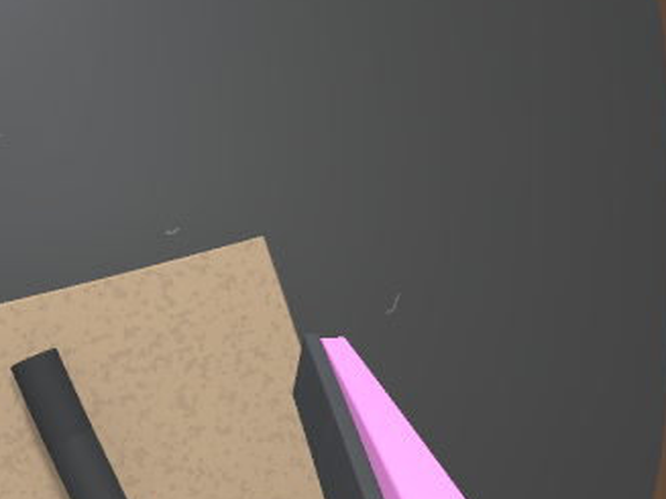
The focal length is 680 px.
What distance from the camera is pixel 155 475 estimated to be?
0.611 feet

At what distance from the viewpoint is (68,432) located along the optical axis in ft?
0.546

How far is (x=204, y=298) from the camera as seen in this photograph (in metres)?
0.205

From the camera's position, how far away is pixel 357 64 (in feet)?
1.027

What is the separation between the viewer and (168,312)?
0.200 meters

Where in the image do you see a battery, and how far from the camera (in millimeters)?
[70,438], 166 millimeters

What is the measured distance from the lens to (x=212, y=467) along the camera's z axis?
194mm

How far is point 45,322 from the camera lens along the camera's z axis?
0.604 ft
